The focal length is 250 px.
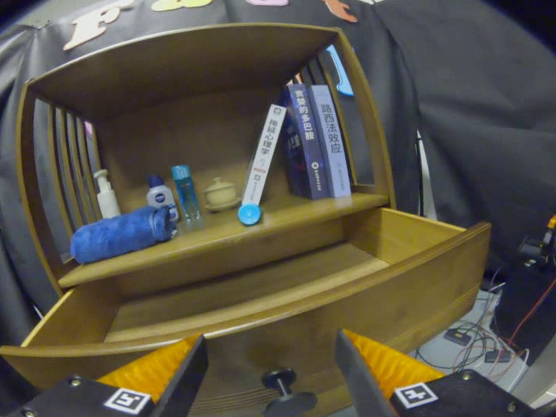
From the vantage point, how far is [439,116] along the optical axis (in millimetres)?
870

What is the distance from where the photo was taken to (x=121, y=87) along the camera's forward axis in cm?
39.7

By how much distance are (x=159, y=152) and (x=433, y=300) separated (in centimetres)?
65.8

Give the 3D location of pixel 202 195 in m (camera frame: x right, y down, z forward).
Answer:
(-0.194, -0.041, 0.628)

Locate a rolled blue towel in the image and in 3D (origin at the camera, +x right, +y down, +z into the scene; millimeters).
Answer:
[122,234], at (-230, 36, 320)

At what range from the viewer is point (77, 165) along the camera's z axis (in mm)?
406

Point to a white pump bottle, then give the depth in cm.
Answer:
[106, 194], 47.0 cm

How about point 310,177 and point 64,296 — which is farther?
point 310,177

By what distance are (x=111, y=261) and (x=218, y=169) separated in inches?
15.74

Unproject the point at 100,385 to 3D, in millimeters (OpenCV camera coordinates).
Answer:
(-67, 71, 51)

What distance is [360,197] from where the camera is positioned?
1.342 feet

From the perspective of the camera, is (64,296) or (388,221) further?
(388,221)

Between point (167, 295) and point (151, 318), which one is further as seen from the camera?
point (167, 295)

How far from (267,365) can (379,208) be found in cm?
31.7

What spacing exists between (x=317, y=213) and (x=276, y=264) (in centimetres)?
17.2

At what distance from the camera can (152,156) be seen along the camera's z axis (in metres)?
0.584

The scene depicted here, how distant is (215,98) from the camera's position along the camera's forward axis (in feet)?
2.022

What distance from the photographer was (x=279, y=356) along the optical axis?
13.8 centimetres

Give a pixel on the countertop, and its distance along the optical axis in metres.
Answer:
(266,232), 0.324 metres

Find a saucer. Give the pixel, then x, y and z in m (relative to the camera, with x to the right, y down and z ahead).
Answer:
[221,194], at (-0.123, -0.038, 0.541)

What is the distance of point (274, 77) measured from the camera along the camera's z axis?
1.889 feet

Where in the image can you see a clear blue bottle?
[185,192]
